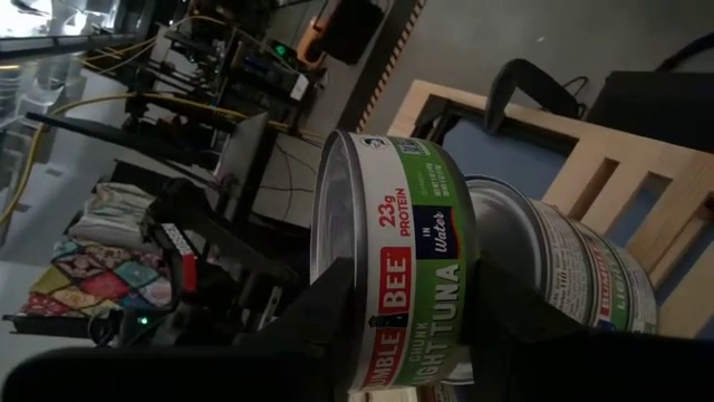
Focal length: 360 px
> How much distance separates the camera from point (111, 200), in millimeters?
approximately 3673 millimeters
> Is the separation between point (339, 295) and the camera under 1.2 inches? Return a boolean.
false
